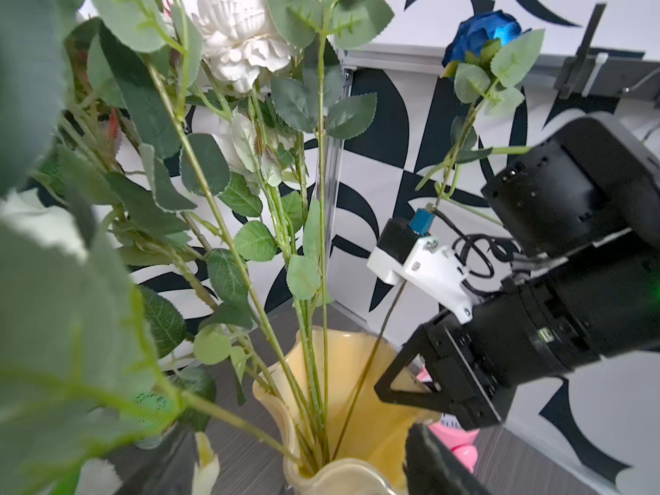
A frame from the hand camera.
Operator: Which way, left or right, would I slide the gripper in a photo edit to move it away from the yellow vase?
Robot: Left.
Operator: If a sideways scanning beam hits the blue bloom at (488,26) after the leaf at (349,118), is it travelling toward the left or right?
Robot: Right.
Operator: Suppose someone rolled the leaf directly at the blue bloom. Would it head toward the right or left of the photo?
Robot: Right.
